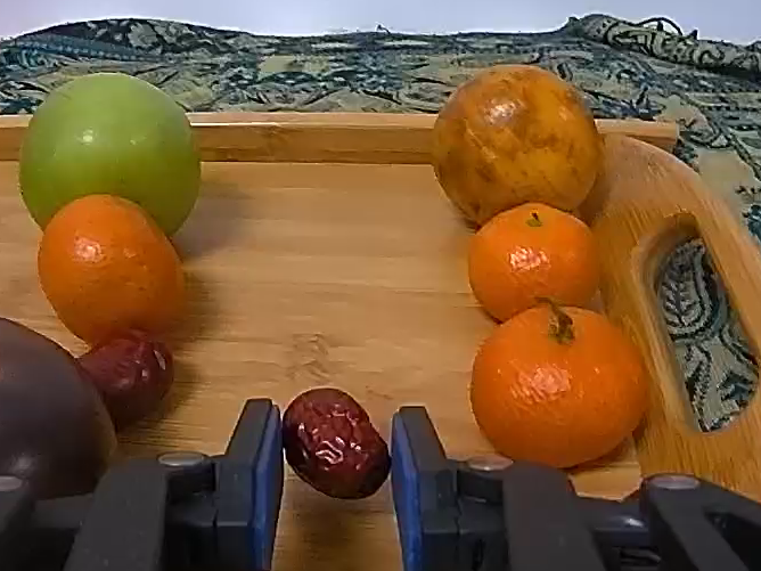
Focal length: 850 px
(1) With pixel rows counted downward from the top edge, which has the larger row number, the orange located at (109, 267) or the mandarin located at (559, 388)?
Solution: The mandarin
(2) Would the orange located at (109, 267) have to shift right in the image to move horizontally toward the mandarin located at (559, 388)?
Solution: Yes
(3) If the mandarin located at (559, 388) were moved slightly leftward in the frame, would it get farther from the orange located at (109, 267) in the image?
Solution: No
